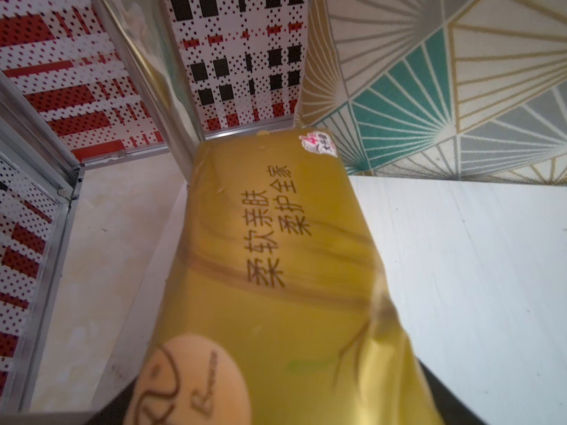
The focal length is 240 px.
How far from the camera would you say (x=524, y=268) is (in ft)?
0.54

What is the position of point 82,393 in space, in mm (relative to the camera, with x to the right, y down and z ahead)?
(-151, 128, 181)

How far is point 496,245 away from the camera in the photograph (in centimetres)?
17.4

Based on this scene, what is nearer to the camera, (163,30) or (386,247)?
(163,30)

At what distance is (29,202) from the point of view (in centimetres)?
29.6

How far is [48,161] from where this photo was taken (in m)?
0.30

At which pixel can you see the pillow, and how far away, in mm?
(456, 91), 146 mm

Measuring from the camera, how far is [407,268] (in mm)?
165

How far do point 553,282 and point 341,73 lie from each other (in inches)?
7.76

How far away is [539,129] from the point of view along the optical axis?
0.15m

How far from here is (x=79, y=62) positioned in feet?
0.90

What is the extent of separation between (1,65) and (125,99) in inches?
4.37

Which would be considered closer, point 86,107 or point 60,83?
point 60,83

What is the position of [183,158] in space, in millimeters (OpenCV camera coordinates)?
(-73, -37, 174)

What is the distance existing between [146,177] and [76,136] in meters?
0.13

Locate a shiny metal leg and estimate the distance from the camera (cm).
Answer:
[169,110], 14.7 cm

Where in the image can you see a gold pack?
(271, 257)

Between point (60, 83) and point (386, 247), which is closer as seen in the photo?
point (386, 247)

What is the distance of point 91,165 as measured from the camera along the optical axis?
34.1 centimetres

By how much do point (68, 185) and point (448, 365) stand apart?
1.461 feet
